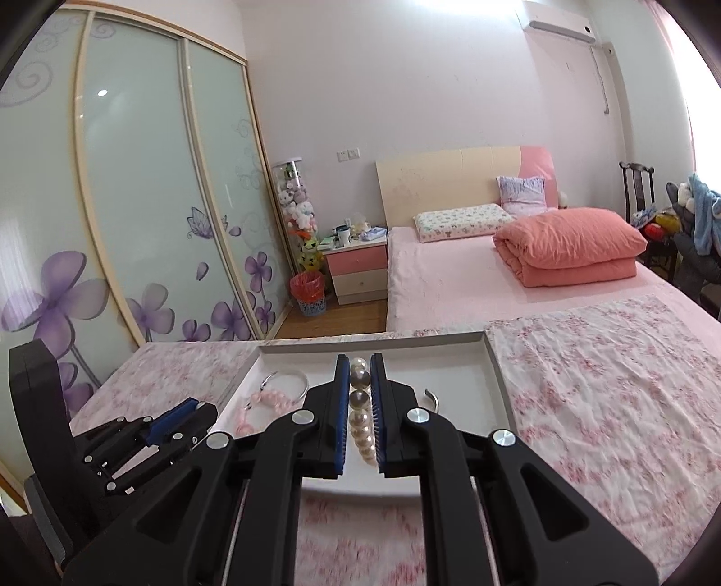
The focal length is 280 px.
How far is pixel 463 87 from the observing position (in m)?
1.625

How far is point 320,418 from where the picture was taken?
8.0cm

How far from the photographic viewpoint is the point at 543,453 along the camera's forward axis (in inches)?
7.20

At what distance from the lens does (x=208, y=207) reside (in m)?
1.381

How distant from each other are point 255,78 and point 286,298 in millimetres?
1981

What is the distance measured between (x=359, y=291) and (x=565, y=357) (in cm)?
183.4

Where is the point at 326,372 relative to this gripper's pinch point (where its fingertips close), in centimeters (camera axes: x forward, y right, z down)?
(23.6, -4.6, 7.2)

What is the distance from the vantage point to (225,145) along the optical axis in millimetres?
1510

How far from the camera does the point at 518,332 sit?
1.155 feet

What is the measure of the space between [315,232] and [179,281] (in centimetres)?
123.9

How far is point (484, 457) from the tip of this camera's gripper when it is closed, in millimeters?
75

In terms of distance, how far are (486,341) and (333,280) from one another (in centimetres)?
180.9

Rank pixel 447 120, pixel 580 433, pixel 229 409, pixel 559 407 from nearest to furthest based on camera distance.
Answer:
1. pixel 580 433
2. pixel 559 407
3. pixel 229 409
4. pixel 447 120

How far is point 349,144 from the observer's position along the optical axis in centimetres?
196.0

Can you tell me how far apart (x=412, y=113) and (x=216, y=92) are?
1.461 meters

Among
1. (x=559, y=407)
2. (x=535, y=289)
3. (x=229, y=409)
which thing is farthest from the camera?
(x=535, y=289)

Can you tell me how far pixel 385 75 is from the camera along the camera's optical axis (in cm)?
167.1

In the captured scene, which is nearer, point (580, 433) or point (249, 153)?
point (580, 433)

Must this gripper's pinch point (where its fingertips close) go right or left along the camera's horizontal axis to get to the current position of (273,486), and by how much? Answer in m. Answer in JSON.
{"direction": "left", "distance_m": 0.021}

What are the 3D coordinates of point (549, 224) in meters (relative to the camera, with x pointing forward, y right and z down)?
(0.969, 0.817, -0.292)

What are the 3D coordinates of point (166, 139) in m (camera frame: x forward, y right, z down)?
(1.014, -0.999, -0.791)

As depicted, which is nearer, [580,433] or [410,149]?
[580,433]

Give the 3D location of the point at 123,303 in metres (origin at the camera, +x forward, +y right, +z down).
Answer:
(0.752, -0.877, 0.041)

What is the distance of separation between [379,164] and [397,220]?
1.505 feet

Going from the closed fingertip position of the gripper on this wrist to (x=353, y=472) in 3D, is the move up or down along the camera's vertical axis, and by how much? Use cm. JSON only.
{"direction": "down", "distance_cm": 13.2}

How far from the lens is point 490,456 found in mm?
61

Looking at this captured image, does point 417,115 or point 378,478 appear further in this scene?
point 417,115
